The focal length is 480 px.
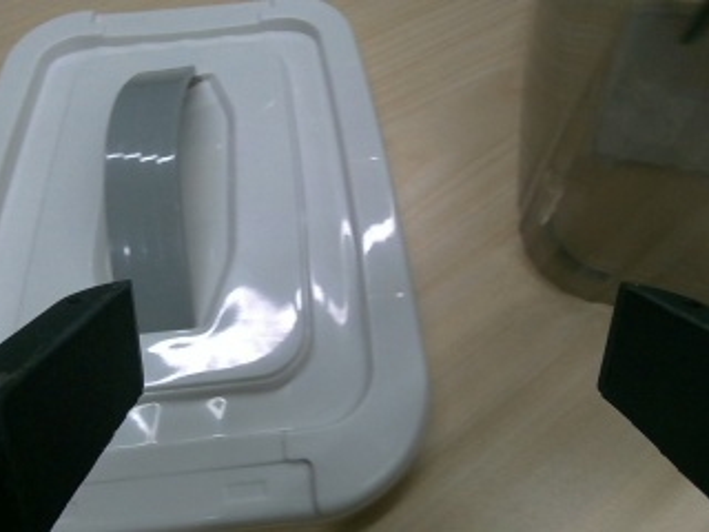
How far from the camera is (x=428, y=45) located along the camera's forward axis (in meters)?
0.25

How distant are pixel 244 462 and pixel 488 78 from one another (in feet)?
0.67

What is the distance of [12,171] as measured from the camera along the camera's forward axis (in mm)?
197

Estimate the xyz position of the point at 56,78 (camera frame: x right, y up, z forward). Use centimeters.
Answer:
(-14.6, 9.2, 22.5)

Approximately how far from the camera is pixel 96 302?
7.2cm

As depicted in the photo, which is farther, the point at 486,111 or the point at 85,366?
the point at 486,111

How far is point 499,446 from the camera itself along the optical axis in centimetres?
15.4

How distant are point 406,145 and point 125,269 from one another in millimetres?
128

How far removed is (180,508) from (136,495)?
1.4 centimetres

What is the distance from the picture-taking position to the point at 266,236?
7.21 inches

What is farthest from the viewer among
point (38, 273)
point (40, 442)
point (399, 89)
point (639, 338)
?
point (399, 89)

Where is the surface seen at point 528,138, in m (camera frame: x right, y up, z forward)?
(0.075, 0.056, 0.213)

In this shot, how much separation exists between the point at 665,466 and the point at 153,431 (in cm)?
15.9

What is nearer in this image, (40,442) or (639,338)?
(40,442)

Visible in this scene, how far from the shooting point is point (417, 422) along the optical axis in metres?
0.14

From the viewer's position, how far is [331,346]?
0.533ft

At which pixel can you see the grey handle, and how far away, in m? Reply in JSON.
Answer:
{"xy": [149, 209], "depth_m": 0.158}

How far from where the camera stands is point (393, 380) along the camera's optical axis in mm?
149
